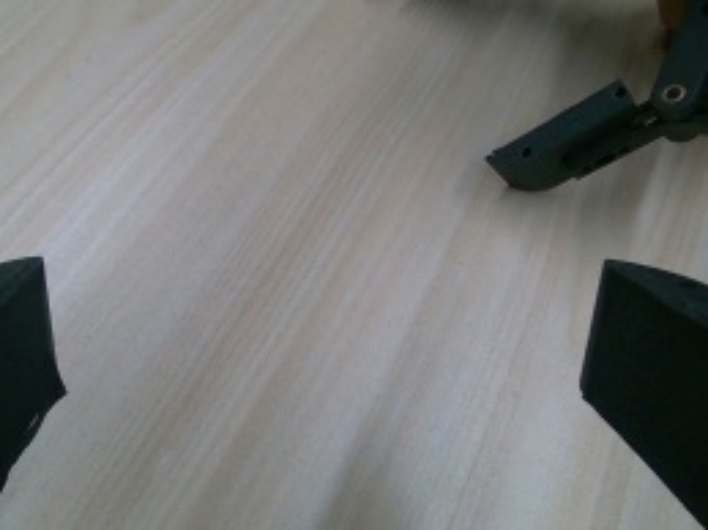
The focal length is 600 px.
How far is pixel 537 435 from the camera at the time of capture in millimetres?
161

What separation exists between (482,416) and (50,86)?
17.0cm

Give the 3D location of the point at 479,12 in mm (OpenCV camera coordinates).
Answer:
(49, -102, 245)

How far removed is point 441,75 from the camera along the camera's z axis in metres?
0.22

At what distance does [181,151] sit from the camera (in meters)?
0.18

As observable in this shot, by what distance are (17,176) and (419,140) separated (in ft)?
0.43

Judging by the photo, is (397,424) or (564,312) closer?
(397,424)

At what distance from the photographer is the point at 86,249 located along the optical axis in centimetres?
16.1

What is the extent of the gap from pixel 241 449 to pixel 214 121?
0.11 metres

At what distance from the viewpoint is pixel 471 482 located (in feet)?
0.50

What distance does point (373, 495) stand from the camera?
0.14 meters

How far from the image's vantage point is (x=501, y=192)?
0.20 m

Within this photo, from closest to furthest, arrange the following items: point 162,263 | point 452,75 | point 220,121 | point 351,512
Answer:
point 351,512 < point 162,263 < point 220,121 < point 452,75

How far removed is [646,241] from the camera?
19.9 cm

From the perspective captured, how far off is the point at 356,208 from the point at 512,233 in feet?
0.16

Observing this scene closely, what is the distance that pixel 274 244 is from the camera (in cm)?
17.4

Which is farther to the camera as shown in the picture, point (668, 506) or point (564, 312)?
point (564, 312)

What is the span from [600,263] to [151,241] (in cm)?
13.5

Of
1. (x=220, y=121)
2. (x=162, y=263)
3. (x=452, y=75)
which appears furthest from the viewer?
(x=452, y=75)

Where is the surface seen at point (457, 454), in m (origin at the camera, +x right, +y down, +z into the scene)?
(0.025, 0.048, 0.155)

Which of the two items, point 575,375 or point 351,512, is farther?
point 575,375

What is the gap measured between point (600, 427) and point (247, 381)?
0.09m

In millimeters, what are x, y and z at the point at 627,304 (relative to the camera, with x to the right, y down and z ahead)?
(38, 6, 91)
